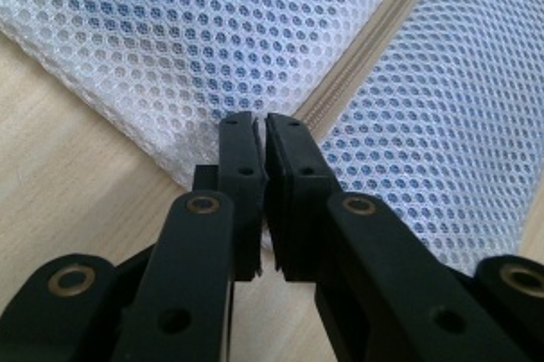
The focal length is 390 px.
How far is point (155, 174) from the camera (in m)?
0.11
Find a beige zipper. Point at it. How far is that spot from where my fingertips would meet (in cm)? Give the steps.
Where the fingertips would meet: at (266, 154), depth ≈ 11.2 cm
Beige zipper: at (333, 94), depth ≈ 12.2 cm
Forward = object depth − fingertip depth = 12.2 − 11.2 = 1.0 cm
Right of the fingertips ≈ 2.2 cm
Down from the fingertips ≈ -1.9 cm
Straight-line distance = √(forward² + right² + down²) = √(1.0² + 2.2² + (-1.9)²) = 3.1 cm
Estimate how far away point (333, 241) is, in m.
0.07
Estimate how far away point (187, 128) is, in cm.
10.4
